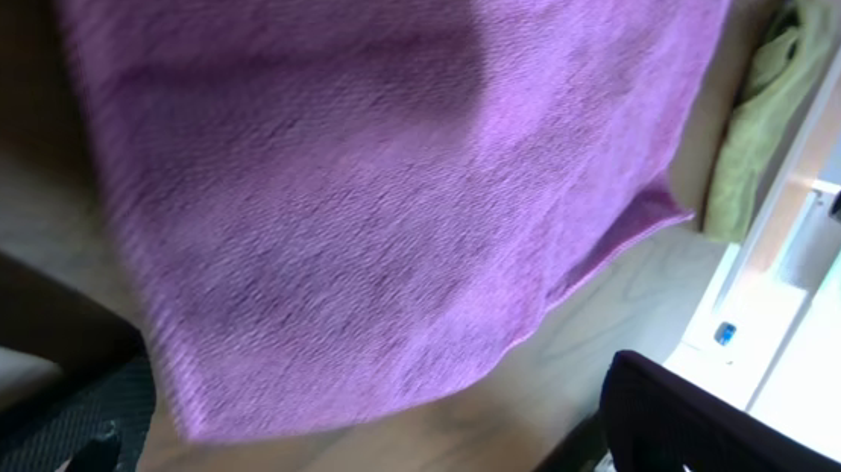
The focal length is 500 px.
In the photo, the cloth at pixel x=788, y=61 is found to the right of the gripper.
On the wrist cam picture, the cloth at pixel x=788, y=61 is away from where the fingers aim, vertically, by 3 mm up.
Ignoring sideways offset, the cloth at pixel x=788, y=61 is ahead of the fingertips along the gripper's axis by 314 mm.
